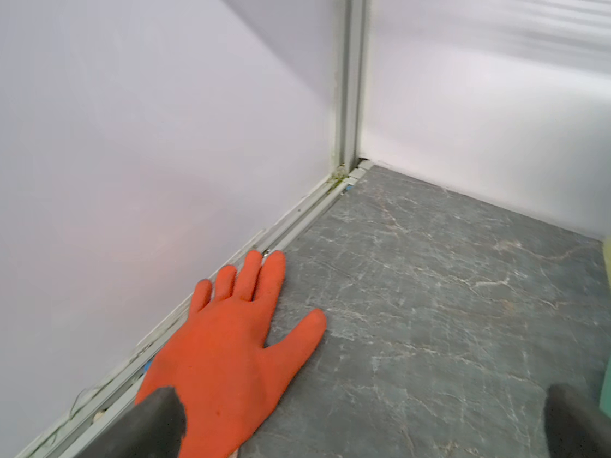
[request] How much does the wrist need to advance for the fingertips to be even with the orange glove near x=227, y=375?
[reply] Roughly 4.7in ahead of the tips.
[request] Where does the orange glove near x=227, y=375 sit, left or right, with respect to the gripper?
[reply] Left, that's it.
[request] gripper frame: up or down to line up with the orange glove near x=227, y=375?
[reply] It's down.
